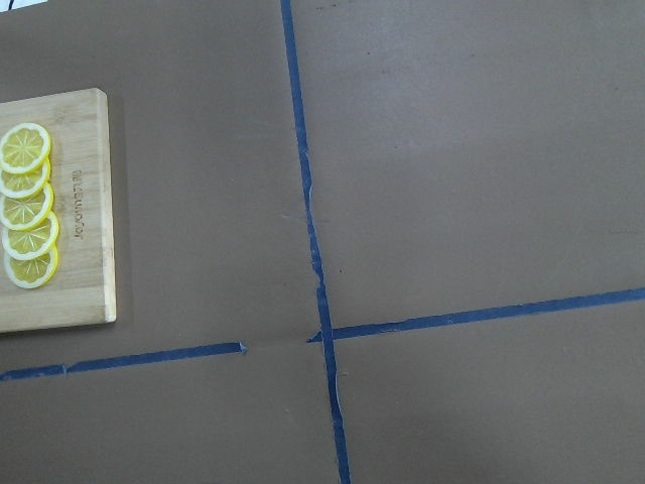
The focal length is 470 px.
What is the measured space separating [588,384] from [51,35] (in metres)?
0.647

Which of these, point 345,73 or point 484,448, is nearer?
point 484,448

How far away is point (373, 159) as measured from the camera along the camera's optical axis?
0.451m

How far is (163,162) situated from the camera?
0.480 meters

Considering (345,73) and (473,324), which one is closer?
(473,324)

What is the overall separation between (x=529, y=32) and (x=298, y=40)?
224mm

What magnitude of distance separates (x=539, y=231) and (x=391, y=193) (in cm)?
13.8

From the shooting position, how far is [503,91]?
441 millimetres

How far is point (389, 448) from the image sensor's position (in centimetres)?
42.1

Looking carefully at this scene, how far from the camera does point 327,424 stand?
431 millimetres

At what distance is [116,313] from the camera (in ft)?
1.538

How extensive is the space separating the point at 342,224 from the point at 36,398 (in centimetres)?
35.6

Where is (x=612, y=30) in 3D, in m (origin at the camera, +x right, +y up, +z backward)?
(0.270, 0.196, -0.434)

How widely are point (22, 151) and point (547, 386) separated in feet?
1.814

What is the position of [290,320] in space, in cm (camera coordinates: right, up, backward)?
(-3.2, -7.6, -44.5)

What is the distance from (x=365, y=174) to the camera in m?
0.450

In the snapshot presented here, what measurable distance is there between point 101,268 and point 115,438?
0.547 ft

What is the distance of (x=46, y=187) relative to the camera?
0.469 metres

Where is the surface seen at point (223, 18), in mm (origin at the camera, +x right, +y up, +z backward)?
(-105, 232, -487)

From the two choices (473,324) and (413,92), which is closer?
(473,324)

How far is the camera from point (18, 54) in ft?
1.695
